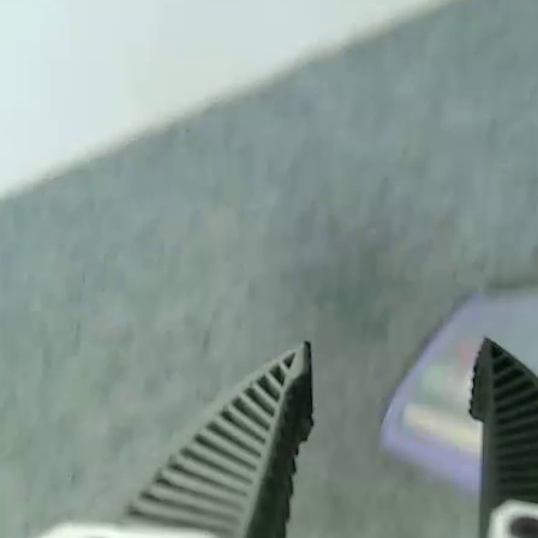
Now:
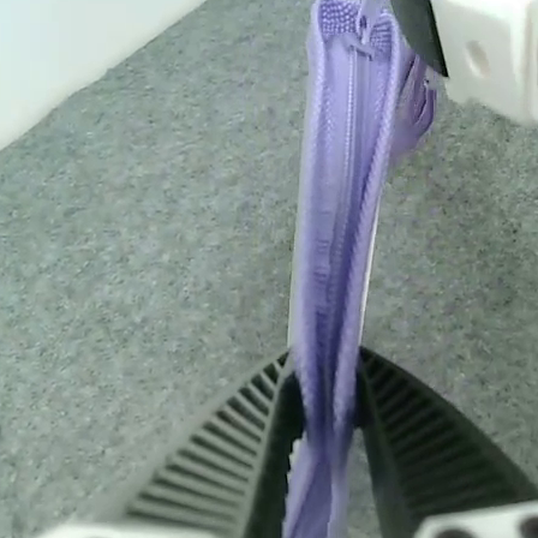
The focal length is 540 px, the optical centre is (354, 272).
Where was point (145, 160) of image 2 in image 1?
[365, 142]
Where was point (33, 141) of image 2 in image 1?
[270, 91]
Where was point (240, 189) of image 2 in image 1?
[444, 198]
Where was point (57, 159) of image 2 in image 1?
[288, 116]
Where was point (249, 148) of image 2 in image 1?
[460, 159]
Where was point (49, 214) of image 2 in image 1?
[274, 168]
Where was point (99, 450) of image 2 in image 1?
hidden
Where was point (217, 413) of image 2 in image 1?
on the gripper
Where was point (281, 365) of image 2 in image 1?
on the gripper
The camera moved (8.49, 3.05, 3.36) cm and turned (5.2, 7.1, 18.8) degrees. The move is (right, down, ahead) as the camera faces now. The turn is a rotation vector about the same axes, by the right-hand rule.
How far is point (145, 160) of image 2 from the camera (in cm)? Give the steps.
Match in image 1: (365, 142)
Lens distortion: small
With the camera's turn undone = (365, 142) rotated by (-5.2, -7.1, -18.8) degrees = (265, 205)
Disparity in x = 265 - 145 = 120 px
Pixels from centre = 265 - 354 = -89 px
Depth = (focal length · move right - pixels from centre · move ahead) / disparity = (540 · 8.49 - (-89) · 3.36) / 120 = (4584.6 - (-299.04)) / 120 = 4883.64 / 120 = 40.7 cm
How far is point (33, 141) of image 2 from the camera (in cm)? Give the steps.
Match in image 1: (270, 91)
Lens distortion: small
With the camera's turn undone = (270, 91) rotated by (-5.2, -7.1, -18.8) degrees = (157, 186)
Disparity in x = 157 - 33 = 124 px
Pixels from centre = 157 - 354 = -197 px
Depth = (focal length · move right - pixels from centre · move ahead) / disparity = (540 · 8.49 - (-197) · 3.36) / 124 = (4584.6 - (-661.92)) / 124 = 5246.52 / 124 = 42.3 cm
